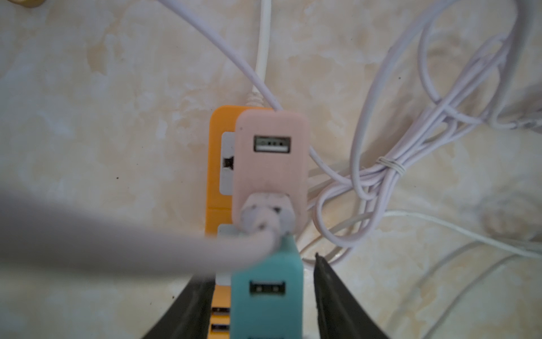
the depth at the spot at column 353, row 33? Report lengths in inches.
It's roughly 5.4 in from the lens.
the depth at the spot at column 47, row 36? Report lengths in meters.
I'd say 0.130 m.
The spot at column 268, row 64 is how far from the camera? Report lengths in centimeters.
Estimated at 13.5 cm.
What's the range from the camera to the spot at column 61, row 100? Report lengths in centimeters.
It's roughly 13.1 cm from the lens.
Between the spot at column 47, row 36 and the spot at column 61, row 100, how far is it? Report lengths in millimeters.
Roughly 42 mm in a straight line.
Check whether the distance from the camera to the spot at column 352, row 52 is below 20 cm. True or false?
true
